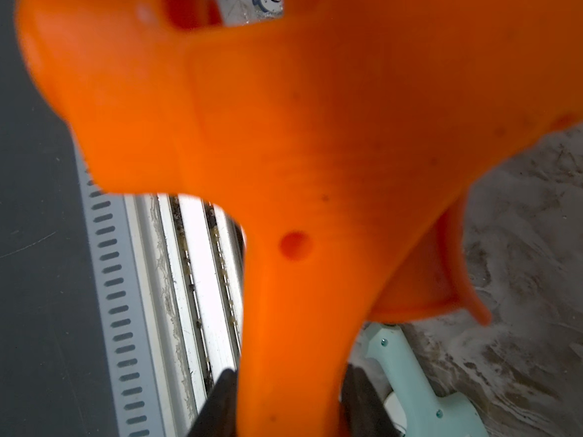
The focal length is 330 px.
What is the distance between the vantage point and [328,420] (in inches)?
2.48

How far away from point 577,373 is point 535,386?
0.035m

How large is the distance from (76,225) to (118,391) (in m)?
0.140

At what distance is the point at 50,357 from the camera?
0.302 m

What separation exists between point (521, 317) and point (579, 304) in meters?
0.048

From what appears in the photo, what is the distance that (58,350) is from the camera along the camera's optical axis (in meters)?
0.301

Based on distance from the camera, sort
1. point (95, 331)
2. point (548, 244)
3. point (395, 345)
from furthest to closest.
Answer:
point (95, 331), point (548, 244), point (395, 345)

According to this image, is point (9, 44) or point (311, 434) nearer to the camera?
point (311, 434)

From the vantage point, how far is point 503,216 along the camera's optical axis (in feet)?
0.925

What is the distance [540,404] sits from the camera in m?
0.275

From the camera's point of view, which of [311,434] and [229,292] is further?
[229,292]

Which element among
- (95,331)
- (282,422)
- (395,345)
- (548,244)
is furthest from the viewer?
(95,331)

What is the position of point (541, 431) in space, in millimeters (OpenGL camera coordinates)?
(198, -156, -274)

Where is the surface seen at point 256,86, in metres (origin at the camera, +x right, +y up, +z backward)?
(-0.004, 0.015, -0.040)

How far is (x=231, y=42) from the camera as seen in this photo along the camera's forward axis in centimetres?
3.8

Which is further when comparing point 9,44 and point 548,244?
point 9,44

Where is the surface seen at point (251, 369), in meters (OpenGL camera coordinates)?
(-0.007, -0.024, -0.059)

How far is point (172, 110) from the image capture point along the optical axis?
41 millimetres

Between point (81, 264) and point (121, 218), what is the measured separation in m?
0.052

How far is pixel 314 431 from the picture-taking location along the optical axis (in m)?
0.062

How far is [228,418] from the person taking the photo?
7.0 cm

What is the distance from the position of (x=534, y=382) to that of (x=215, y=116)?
1.112 feet

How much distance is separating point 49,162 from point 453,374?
1.297 ft
